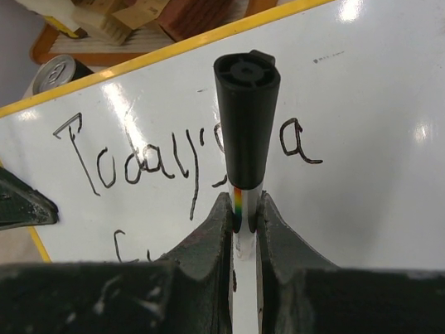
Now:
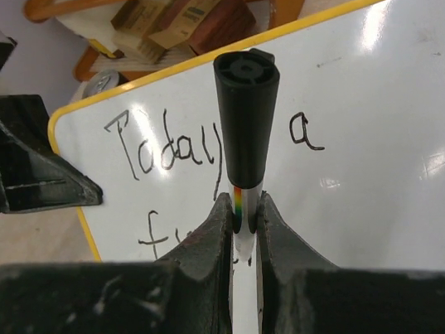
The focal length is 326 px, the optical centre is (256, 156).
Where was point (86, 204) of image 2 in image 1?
[38, 223]
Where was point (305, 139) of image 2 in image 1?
[299, 150]
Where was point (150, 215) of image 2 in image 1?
[116, 235]
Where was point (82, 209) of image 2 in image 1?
[35, 229]
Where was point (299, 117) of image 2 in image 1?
[292, 124]
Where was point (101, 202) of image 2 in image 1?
[56, 221]
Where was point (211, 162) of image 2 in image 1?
[186, 175]
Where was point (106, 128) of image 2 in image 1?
[55, 134]
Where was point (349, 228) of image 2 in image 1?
[350, 252]
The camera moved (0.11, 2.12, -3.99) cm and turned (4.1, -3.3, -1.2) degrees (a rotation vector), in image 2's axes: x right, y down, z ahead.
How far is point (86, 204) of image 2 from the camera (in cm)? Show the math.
In image 1: (38, 223)
Lens distortion: small
With the camera's turn undone = (38, 223) rotated by (-4.1, 3.3, 1.2) degrees = (59, 240)
Parallax in y = 240 − 204 = 36 px
Pixels from centre = 240 − 156 = 84 px
Depth = (focal length × move down − pixels from centre × move ahead) / parallax = (326 × 2.12 − 84 × (-3.99)) / 36 = (691.12 − (-335.16)) / 36 = 1026.28 / 36 = 28.5 cm
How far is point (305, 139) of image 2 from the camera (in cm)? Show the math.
In image 1: (299, 150)
Lens distortion: small
With the camera's turn undone = (299, 150) rotated by (-4.1, 3.3, 1.2) degrees = (318, 175)
Parallax in y = 175 − 139 = 36 px
Pixels from centre = 175 − 156 = 19 px
Depth = (focal length × move down − pixels from centre × move ahead) / parallax = (326 × 2.12 − 19 × (-3.99)) / 36 = (691.12 − (-75.81)) / 36 = 766.93 / 36 = 21.3 cm
